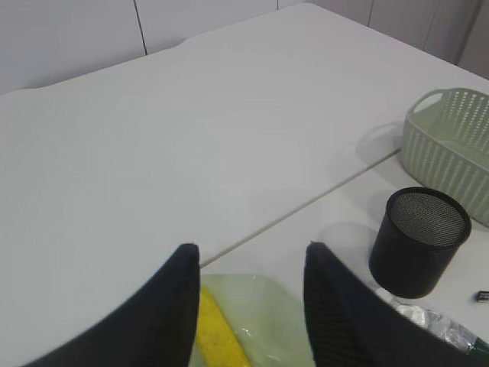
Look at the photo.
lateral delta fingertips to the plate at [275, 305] right 2.8 cm
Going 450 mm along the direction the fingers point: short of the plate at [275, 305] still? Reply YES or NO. NO
